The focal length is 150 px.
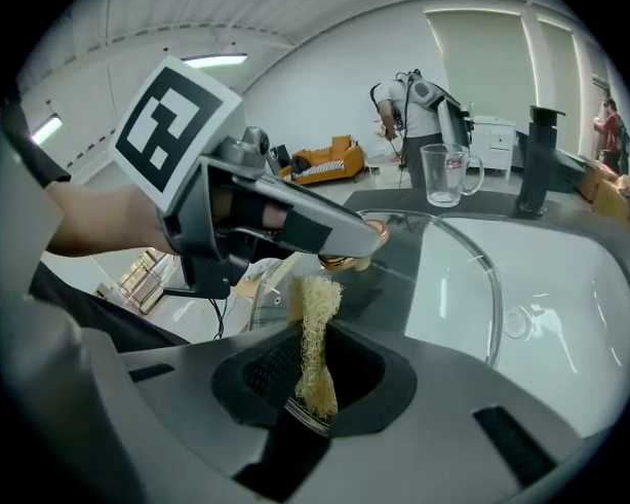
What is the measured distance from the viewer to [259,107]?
263.6 cm

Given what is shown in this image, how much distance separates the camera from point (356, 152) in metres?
2.34

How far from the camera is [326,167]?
251.2cm

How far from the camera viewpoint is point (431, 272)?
0.499ft

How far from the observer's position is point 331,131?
245.3 centimetres

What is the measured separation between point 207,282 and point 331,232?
4.75 inches

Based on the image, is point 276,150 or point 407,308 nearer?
point 407,308

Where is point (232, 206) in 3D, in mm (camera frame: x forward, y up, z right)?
(108, 34, -63)

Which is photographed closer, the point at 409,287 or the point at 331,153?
the point at 409,287

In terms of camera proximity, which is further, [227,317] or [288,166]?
[288,166]

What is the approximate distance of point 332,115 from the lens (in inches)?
86.78

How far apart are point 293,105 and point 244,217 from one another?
11.926 feet

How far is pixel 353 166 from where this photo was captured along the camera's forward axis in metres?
2.35

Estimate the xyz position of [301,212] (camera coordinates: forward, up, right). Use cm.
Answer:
(10.7, 2.8, -1.0)

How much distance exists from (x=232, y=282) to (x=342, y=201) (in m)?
2.14

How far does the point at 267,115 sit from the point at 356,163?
242.4 centimetres

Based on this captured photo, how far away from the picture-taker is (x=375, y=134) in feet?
7.00

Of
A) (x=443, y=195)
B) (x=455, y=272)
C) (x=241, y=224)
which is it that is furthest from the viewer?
(x=443, y=195)

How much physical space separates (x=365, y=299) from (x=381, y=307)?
0.02 m

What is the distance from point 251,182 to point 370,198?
11.87 inches

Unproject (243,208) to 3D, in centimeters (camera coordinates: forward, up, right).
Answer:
(10.9, 3.2, -5.4)

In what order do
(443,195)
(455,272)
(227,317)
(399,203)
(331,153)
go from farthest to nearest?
1. (331,153)
2. (227,317)
3. (399,203)
4. (443,195)
5. (455,272)

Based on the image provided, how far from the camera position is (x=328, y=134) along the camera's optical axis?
8.306 ft
